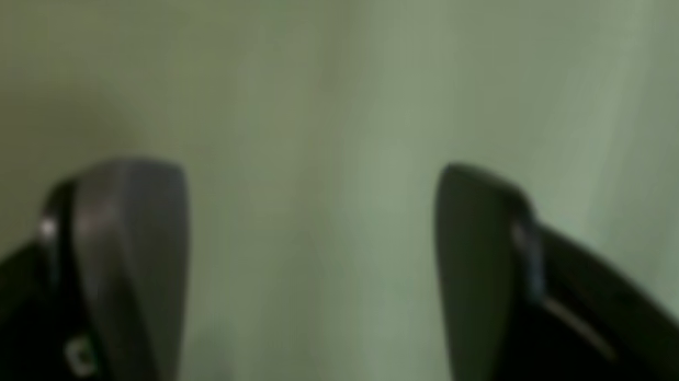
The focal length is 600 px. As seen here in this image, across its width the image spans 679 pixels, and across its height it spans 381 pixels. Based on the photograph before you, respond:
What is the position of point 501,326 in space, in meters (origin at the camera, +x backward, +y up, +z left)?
(-0.083, -0.019, -0.022)

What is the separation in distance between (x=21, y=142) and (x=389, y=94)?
115mm

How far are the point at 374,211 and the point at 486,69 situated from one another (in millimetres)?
60

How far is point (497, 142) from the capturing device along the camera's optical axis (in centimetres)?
20.5

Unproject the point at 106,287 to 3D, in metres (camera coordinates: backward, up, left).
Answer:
(-0.077, -0.013, 0.031)

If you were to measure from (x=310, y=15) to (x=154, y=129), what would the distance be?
6.1cm

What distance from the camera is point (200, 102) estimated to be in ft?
0.620

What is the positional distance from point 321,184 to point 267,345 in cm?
5.4

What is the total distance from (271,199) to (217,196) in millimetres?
17

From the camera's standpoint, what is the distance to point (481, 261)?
3.59 inches

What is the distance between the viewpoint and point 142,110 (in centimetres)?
18.6

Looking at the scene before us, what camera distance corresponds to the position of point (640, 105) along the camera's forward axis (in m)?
0.215

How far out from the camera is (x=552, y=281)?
7.9 centimetres

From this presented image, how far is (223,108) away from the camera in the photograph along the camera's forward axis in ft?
0.623

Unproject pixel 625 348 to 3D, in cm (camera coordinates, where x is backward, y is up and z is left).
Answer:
(-6.6, -1.8, -3.1)

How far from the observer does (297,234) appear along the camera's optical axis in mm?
191

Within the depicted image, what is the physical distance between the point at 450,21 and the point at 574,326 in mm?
150

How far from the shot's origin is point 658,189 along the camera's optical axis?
0.213 metres
